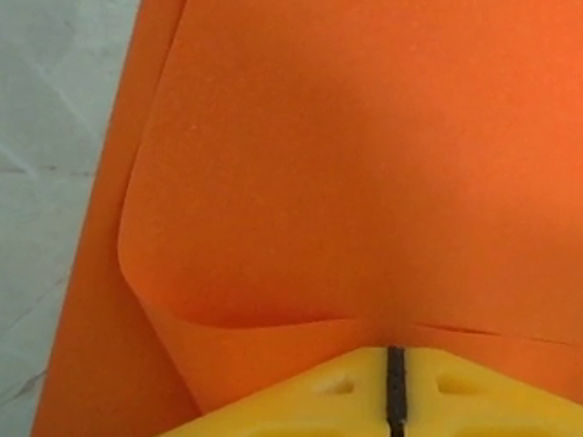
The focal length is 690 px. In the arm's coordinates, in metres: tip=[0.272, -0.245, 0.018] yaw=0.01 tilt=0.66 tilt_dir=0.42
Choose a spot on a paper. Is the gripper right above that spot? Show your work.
Paper: at (471, 18)
Going straight down, the gripper lands at: (386, 378)
Gap right in the picture: about 0.013 m
Gap up in the picture: about 0.048 m
Picture right, in the arm's axes = (cos(yaw), sin(yaw)) = (cos(0.01), sin(0.01)) = (1.000, 0.010)
Picture up, in the arm's axes = (-sin(yaw), cos(yaw)) = (-0.010, 1.000)
Move = gap right * picture right + gap up * picture up = 0.013 * (1.000, 0.010) + 0.048 * (-0.010, 1.000) = (0.013, 0.048) m
New position = tip + move = (0.272, -0.245) + (0.013, 0.048) = (0.285, -0.197) m
Length of the move = sqrt(0.013^2 + 0.048^2) = 0.050 m
Lined up (within 0.02 m)? 0.050 >= 0.02, so no
